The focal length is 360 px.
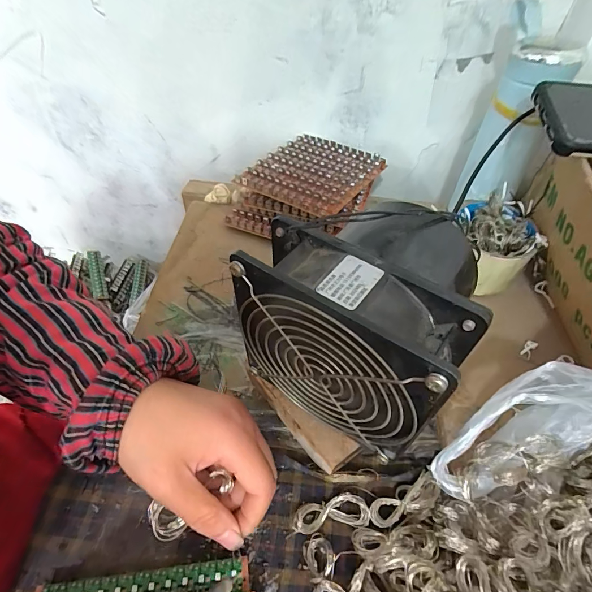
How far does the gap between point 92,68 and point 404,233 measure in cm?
48.6

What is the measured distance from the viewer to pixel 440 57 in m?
0.415

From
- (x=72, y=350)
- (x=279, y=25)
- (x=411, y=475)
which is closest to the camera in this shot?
(x=72, y=350)

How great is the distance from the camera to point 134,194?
0.607 metres

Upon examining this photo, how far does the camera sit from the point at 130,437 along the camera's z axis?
0.193 metres

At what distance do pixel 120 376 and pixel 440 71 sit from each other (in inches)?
17.80

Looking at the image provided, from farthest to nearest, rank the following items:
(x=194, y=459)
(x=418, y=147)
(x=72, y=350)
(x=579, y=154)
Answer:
(x=418, y=147) > (x=579, y=154) > (x=72, y=350) > (x=194, y=459)

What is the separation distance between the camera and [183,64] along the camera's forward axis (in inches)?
18.19

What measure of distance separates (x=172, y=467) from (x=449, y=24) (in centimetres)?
47.6

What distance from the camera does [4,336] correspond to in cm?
23.9

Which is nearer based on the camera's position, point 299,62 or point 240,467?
point 240,467

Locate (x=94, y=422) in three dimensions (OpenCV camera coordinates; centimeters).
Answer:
(-11.1, 7.0, 18.8)

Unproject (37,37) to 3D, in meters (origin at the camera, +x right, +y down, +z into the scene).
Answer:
(-0.314, -0.310, 0.453)

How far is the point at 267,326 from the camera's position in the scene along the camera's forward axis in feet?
0.638

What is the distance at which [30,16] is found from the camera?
43.9 cm

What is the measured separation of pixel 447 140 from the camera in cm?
48.2

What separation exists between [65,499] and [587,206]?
422 millimetres

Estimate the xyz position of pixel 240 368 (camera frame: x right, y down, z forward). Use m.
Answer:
(-0.050, 0.066, 0.310)

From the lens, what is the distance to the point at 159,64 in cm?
46.4

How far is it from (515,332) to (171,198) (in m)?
0.532

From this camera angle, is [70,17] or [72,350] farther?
[70,17]

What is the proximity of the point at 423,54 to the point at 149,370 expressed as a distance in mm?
428
